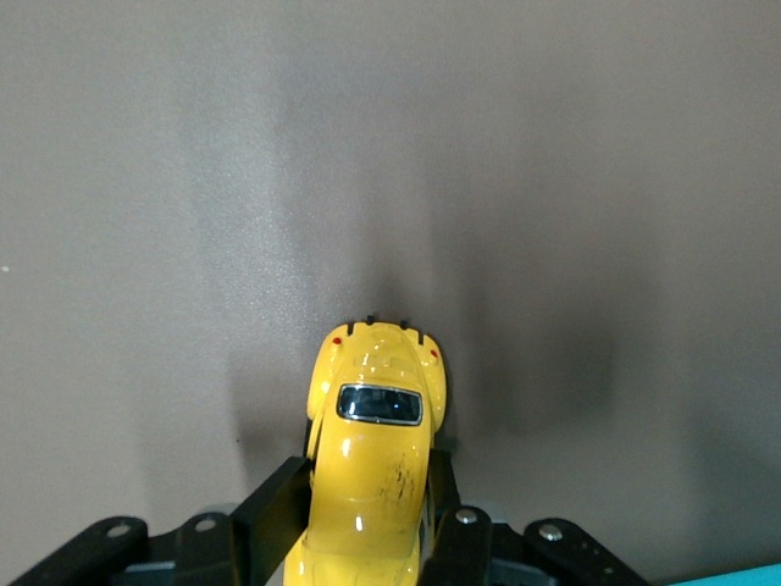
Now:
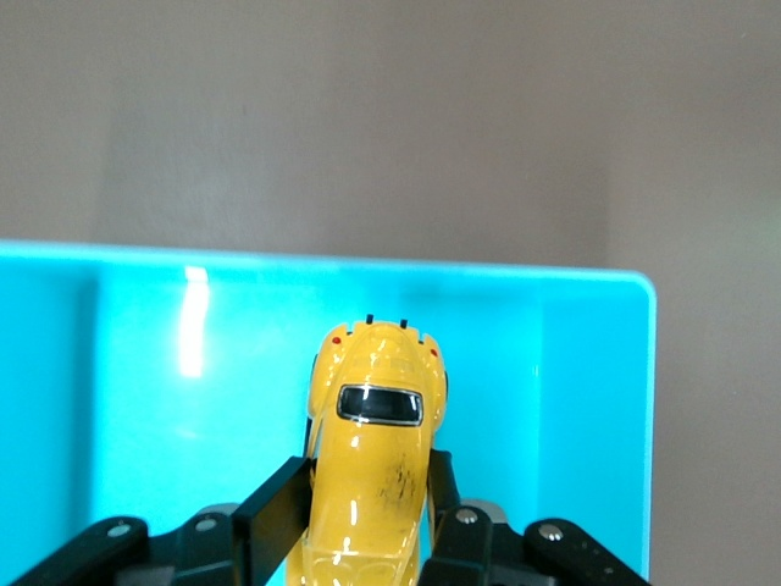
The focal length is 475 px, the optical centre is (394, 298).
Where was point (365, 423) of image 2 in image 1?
moved
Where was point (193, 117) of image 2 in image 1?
[259, 417]
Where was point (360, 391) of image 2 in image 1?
moved
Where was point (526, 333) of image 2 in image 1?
out of view
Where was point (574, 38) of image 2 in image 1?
out of view
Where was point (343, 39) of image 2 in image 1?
[477, 204]
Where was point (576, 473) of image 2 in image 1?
out of view
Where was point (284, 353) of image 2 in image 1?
out of view
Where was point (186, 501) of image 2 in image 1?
out of view
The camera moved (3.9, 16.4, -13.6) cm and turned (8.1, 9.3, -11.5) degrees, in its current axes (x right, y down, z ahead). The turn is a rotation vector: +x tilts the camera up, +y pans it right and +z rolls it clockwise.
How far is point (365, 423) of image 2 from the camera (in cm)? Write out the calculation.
Same point in image 1: it moved, so can't triangulate
Depth ≈ 14.2 cm
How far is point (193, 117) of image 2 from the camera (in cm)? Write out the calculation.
Same point in image 1: (259, 417)
Lens distortion: small
Without the rotation = (259, 417) rotated by (-8.1, -9.3, 11.5) degrees = (131, 461)
Shift in y = 461 - 117 = 344 px
Pixels from centre = 461 - 298 = 163 px
Depth = (focal length · move down - pixels from centre · move ahead) / shift = (475 · 16.4 - 163 · (-13.6)) / 344 = (7790 - (-2216.8)) / 344 = 10006.8 / 344 = 29.1 cm
